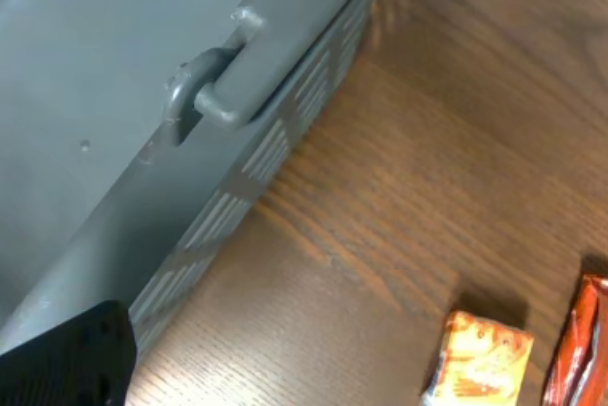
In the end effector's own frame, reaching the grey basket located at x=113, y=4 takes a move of 17.3 cm to the left, 0.8 cm up and 27.6 cm forward.
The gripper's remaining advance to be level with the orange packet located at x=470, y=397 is 15.0 cm.
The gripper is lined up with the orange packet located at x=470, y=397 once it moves 5.9 cm to the right and 20.7 cm down.
